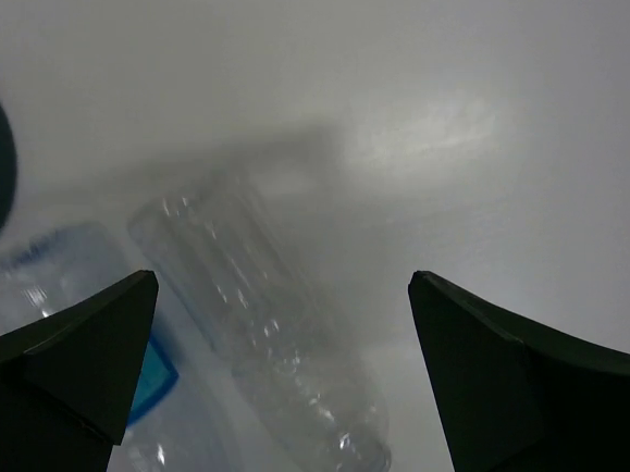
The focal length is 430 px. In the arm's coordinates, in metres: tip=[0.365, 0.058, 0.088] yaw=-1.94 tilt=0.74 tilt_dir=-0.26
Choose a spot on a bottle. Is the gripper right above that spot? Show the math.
Bottle: pixel (206, 235)
Going straight down, the gripper lands at: (301, 229)
Gap right in the image: about -0.059 m
Gap up in the image: about -0.005 m
Image right, in the arm's axes = (cos(yaw), sin(yaw)) = (cos(-1.94), sin(-1.94)) = (-0.361, -0.933)
Image up, in the arm's axes = (-sin(yaw), cos(yaw)) = (0.933, -0.361)
Move = gap right * image right + gap up * image up = -0.059 * (-0.361, -0.933) + (-0.005) * (0.933, -0.361) = (0.017, 0.057) m
New position = tip + move = (0.365, 0.058) + (0.017, 0.057) = (0.382, 0.115) m
Distance to move = sqrt(0.017^2 + 0.057^2) = 0.059 m
Lined up (within 0.02 m)? 0.059 >= 0.02, so no
